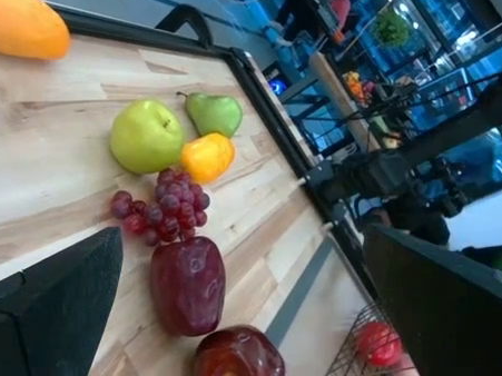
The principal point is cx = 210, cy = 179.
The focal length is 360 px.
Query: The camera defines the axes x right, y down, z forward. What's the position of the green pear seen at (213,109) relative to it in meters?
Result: (0.004, -0.100, 0.517)
